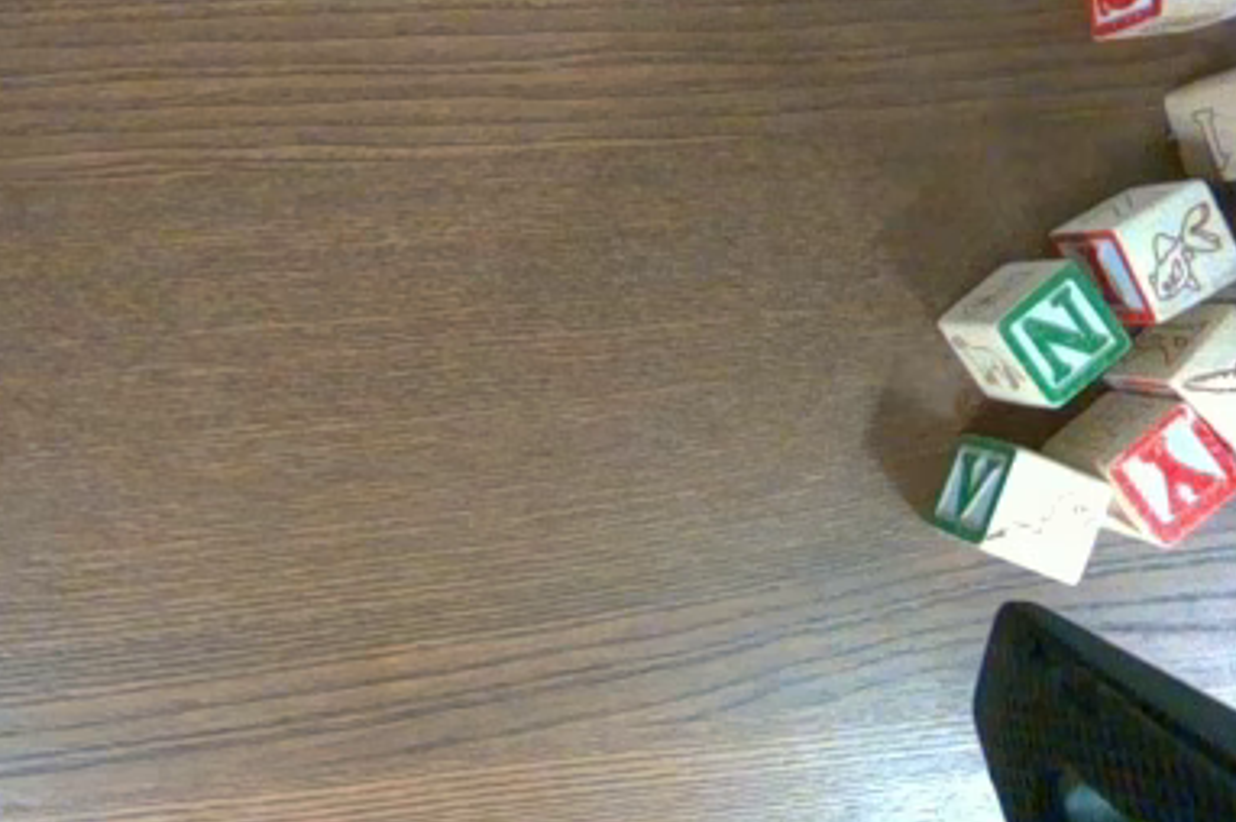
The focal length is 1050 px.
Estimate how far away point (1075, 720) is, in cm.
8.0
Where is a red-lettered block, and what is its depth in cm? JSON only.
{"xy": [1140, 438], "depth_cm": 28.7}
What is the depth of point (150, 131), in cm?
29.7
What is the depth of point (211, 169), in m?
0.298
